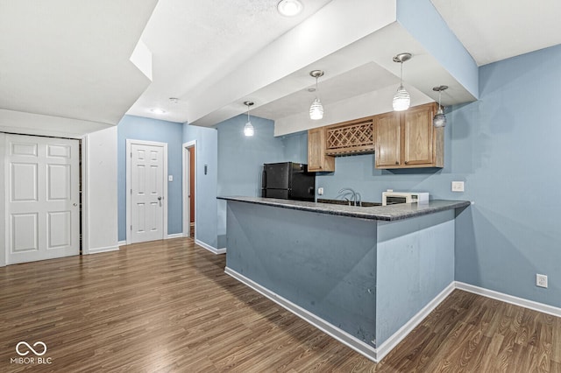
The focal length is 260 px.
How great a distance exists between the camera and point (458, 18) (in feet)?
6.93

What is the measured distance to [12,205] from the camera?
401 cm

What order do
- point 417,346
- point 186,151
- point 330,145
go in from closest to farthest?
1. point 417,346
2. point 330,145
3. point 186,151

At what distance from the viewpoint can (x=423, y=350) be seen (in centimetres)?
198

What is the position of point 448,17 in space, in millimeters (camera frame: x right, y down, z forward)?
(1336, -1350, 2086)

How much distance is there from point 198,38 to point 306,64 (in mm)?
1104

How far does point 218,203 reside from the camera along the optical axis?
4.62 metres

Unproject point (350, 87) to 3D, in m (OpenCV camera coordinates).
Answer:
(0.90, -1.29, 3.40)

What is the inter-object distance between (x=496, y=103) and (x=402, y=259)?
6.85 feet

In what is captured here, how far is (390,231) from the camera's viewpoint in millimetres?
1977

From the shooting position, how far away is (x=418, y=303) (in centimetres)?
238

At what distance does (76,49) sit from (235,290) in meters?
2.68

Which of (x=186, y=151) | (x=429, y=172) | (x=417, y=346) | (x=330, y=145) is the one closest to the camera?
(x=417, y=346)

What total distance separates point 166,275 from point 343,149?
313cm

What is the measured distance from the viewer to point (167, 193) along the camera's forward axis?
18.9ft

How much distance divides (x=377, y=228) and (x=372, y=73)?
1963 millimetres

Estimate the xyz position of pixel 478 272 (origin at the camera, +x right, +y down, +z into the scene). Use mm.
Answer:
(2247, 981, 2979)

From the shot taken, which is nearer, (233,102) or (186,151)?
(233,102)

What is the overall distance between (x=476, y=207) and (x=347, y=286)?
1985 millimetres

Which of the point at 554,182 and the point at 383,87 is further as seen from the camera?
the point at 383,87

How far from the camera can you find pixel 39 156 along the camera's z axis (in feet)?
13.8

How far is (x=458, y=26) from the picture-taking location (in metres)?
2.21

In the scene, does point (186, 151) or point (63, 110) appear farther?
point (186, 151)
